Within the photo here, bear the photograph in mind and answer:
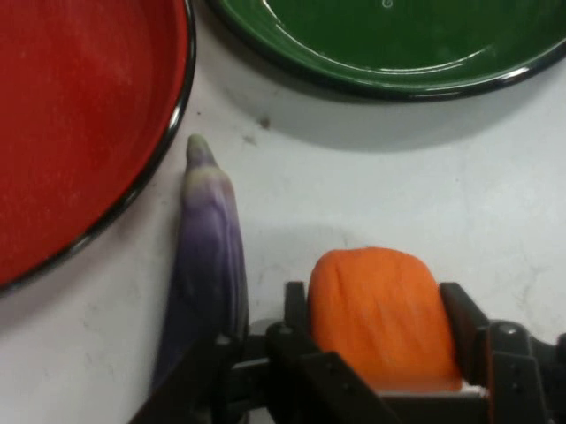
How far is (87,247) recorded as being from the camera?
9.16 inches

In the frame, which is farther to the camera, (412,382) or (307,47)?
(307,47)

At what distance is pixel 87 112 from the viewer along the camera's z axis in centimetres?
24.9

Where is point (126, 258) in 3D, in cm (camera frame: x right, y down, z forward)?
(-6.8, 2.0, 23.1)

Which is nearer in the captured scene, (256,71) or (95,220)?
(95,220)

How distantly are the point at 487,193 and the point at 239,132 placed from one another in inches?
4.53

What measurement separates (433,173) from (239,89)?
0.326 feet

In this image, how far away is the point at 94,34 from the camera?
261 millimetres

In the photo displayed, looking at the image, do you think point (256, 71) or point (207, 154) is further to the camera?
point (256, 71)

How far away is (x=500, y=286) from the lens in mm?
224

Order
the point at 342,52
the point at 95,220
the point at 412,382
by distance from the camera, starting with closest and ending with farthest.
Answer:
the point at 412,382 → the point at 95,220 → the point at 342,52

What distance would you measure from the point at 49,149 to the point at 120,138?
0.032m

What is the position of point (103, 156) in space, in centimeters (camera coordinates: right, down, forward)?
(-8.1, -2.5, 24.2)

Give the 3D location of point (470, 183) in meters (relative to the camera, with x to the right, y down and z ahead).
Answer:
(0.083, -0.013, 0.239)

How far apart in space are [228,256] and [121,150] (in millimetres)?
78

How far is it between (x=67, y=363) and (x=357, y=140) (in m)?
0.156

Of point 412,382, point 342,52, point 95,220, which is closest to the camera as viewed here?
point 412,382

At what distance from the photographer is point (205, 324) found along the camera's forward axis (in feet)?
0.650

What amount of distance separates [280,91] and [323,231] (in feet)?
0.241

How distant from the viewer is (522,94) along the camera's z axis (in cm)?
25.3

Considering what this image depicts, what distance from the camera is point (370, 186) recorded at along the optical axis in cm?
24.0

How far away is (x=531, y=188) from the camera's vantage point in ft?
0.780

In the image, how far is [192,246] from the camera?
0.206m
